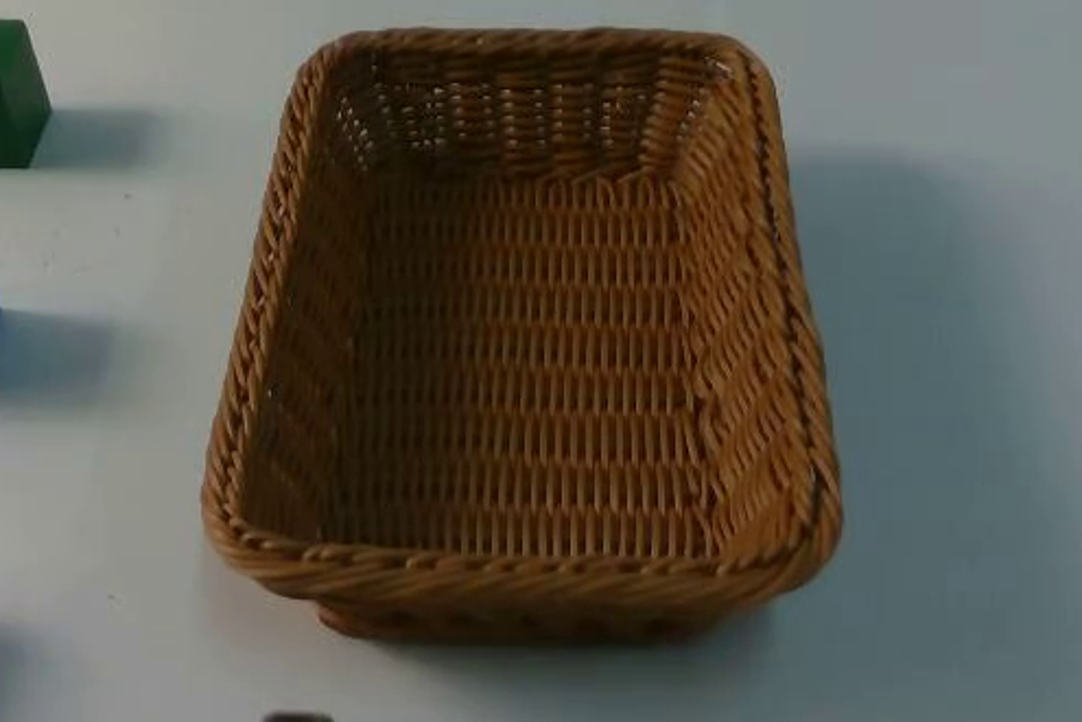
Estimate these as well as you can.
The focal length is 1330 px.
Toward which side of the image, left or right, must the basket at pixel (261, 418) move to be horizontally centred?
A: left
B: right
B
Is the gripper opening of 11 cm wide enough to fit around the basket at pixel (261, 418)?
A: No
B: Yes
A
